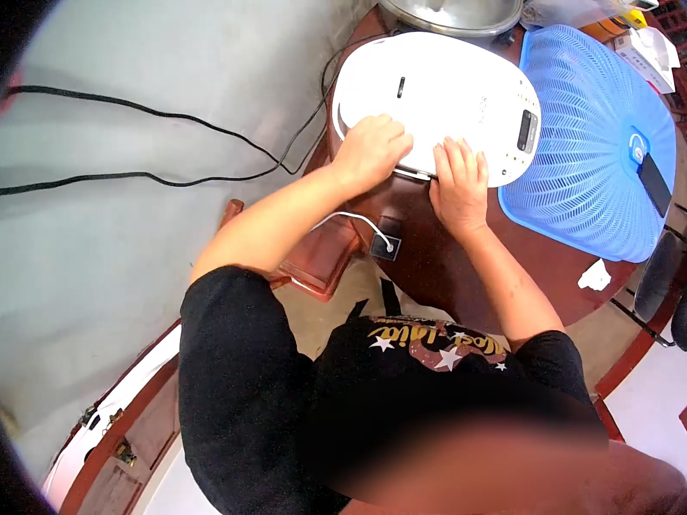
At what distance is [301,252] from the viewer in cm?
97.4

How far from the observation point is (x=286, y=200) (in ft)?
1.014

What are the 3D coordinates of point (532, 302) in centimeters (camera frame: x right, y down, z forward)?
(26.5, 6.4, 29.9)

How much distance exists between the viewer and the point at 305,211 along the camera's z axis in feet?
1.047

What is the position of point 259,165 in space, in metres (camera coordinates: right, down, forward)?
(-0.221, -0.236, 0.635)

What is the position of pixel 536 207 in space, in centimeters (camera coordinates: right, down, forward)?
(38.4, -10.3, 42.1)

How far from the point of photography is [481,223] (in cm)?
36.1

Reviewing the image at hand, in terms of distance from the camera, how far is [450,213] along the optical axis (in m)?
0.364

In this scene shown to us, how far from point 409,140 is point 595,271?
68.6 centimetres

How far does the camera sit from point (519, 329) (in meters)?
0.295

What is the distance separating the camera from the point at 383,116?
304 mm

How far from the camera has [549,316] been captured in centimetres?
27.7

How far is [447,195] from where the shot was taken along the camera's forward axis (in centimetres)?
35.2

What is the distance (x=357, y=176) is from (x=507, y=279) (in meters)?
0.256
